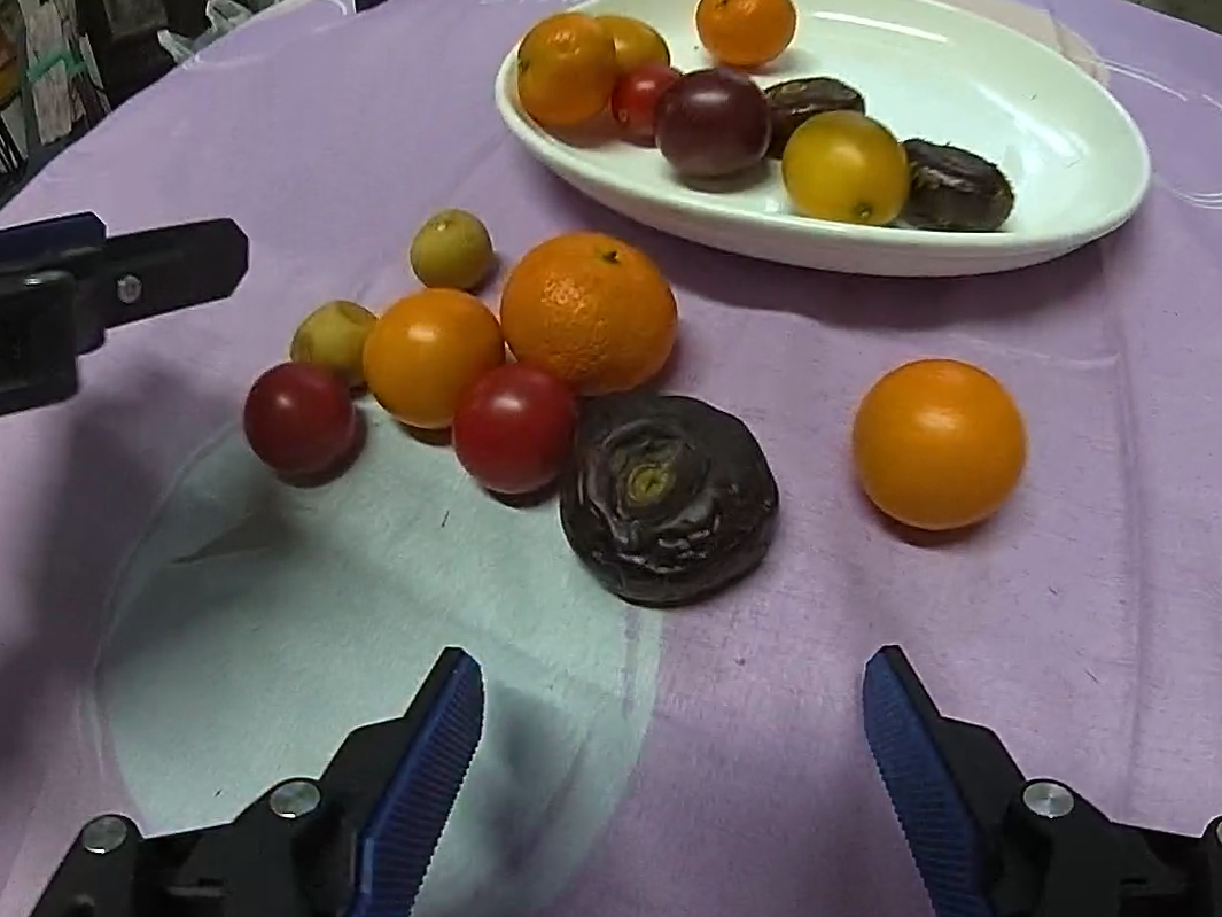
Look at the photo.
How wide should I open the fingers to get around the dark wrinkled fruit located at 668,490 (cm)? Approx. 4.3 cm
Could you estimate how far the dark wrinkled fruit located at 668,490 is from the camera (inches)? Approx. 5.5 in
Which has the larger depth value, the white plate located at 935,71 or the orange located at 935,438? The white plate
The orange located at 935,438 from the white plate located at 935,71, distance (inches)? Approx. 9.9 in
